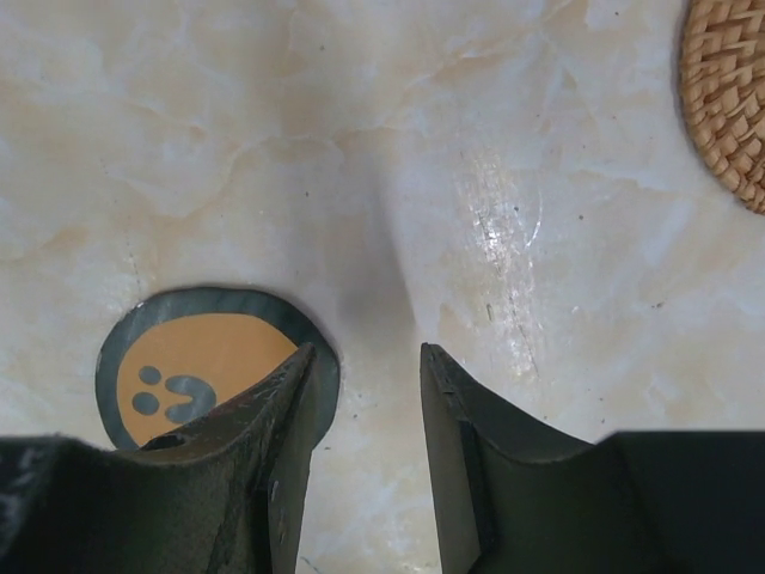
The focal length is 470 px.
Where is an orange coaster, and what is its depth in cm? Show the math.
Pixel: (189, 347)
Edges: (97, 370), (336, 361)
Size in the image = √((336 − 97)² + (370 − 361)²) = 239 px
True size ≈ 8.7 cm
Distance from the camera = focal length × true size / size in the image = 470 × 8.7 / 239 = 17.1 cm
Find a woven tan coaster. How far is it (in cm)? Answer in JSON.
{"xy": [723, 35], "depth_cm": 13.6}
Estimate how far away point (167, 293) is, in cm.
16.0
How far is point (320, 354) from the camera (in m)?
0.17
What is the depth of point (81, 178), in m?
0.15
